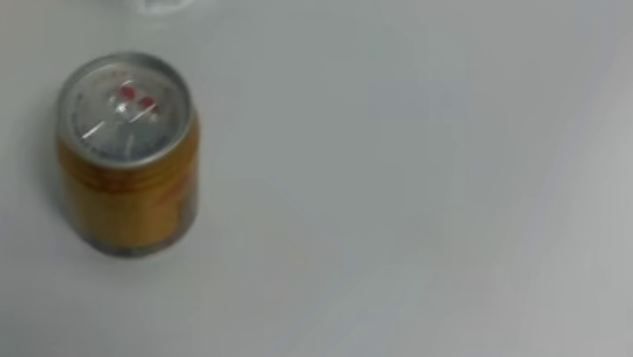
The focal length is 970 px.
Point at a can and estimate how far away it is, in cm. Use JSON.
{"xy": [126, 115], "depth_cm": 42.6}
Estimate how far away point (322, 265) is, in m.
0.49
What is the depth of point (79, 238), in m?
0.48
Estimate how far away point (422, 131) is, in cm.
53.3
